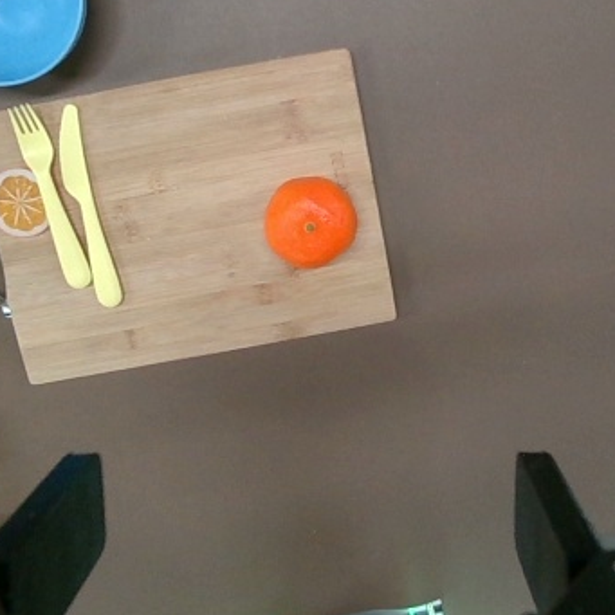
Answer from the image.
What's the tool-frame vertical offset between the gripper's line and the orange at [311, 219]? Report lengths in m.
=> up by 0.018 meters
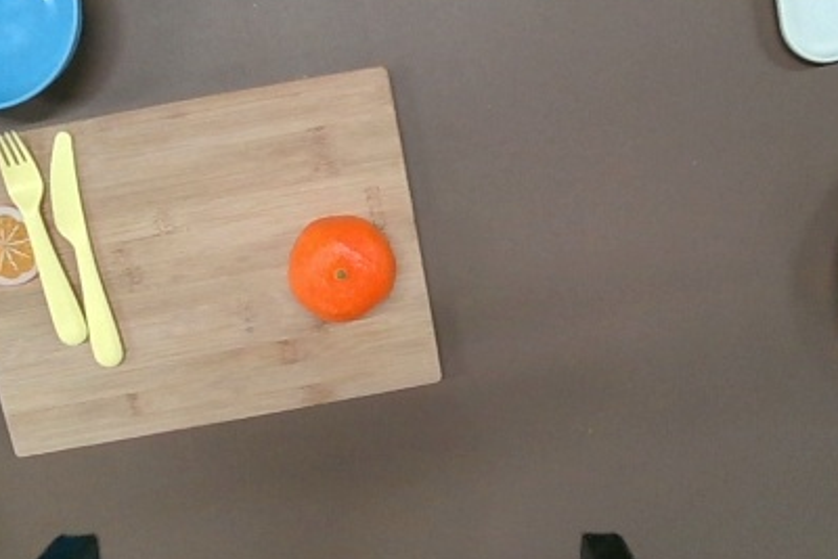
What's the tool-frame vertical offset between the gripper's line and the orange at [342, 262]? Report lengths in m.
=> up by 0.018 meters
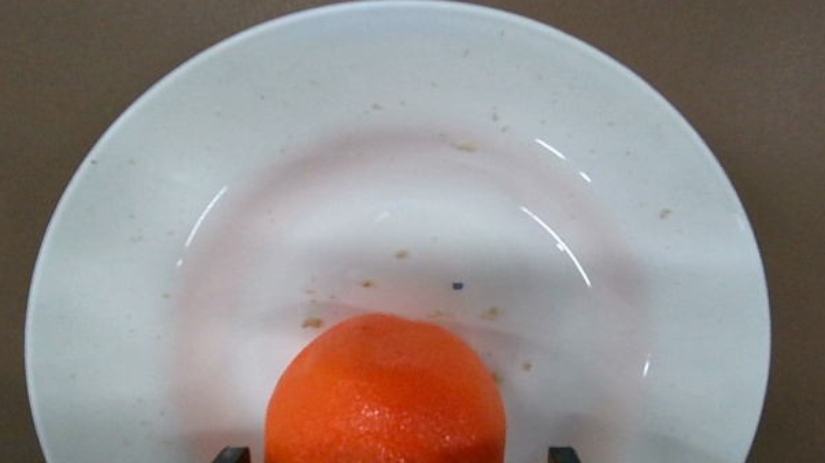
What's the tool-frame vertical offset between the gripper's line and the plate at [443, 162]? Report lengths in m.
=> up by 0.093 meters
